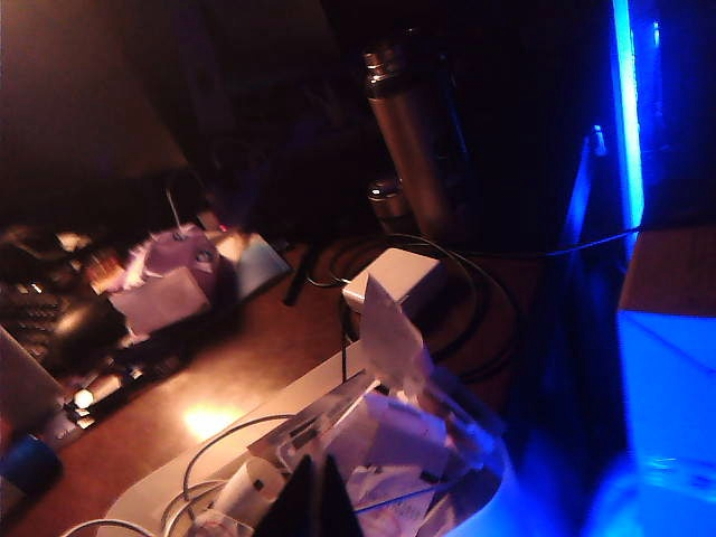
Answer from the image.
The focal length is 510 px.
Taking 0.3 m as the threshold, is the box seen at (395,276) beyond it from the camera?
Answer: Yes.
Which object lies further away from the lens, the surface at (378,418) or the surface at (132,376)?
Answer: surface at (132,376)
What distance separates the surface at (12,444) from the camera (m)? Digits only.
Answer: 0.567
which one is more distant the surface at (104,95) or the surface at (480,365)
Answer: surface at (104,95)
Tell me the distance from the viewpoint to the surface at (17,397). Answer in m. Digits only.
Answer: 0.564
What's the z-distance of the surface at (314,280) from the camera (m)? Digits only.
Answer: 0.612
